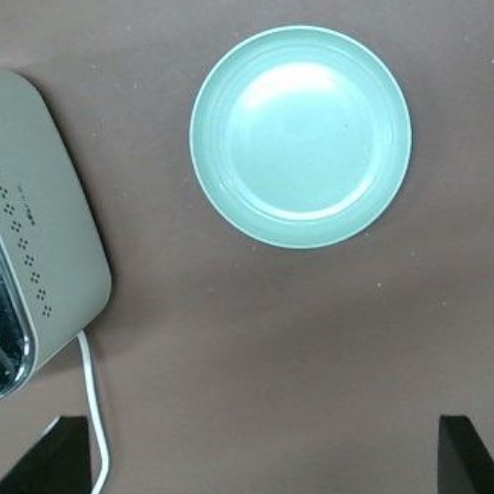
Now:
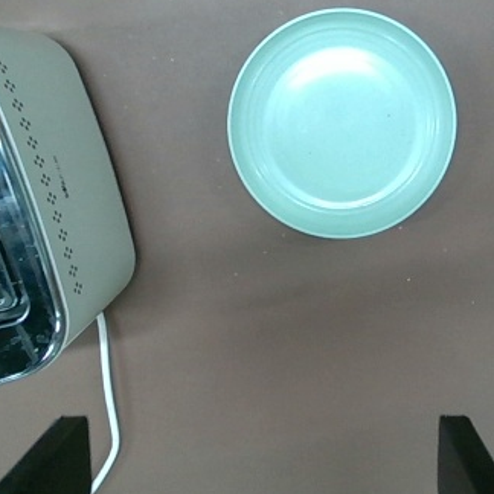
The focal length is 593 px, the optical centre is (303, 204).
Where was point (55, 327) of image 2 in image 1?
[24, 349]
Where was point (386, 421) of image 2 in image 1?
[368, 425]
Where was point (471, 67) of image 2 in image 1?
[424, 74]
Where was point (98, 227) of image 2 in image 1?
[68, 252]
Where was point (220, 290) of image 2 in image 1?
[196, 305]
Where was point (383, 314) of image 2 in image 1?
[357, 320]
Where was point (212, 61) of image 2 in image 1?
[173, 85]
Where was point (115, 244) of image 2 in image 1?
[87, 267]
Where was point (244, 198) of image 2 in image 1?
[213, 215]
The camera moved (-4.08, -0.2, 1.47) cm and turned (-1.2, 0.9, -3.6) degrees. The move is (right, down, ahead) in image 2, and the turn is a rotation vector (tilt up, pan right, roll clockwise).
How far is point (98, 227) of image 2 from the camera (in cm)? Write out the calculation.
In image 1: (68, 252)
Lens distortion: small
With the camera's turn undone = (68, 252) rotated by (1.2, -0.9, 3.6) degrees = (55, 225)
Disparity in x = 55 − 98 = -43 px
Pixels from centre = 55 − 303 = -248 px
Depth = (focal length × move right − pixels from centre × move ahead) / disparity = (593 × (-4.08) − (-248) × 1.47) / (-43) = (-2419.44 − (-364.56)) / (-43) = -2054.88 / (-43) = 47.8 cm
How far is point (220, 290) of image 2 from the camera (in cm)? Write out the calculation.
In image 1: (196, 305)
Lens distortion: small
With the camera's turn undone = (196, 305) rotated by (1.2, -0.9, 3.6) degrees = (181, 285)
Disparity in x = 181 − 220 = -39 px
Pixels from centre = 181 − 303 = -122 px
Depth = (focal length × move right − pixels from centre × move ahead) / disparity = (593 × (-4.08) − (-122) × 1.47) / (-39) = (-2419.44 − (-179.34)) / (-39) = -2240.1 / (-39) = 57.4 cm
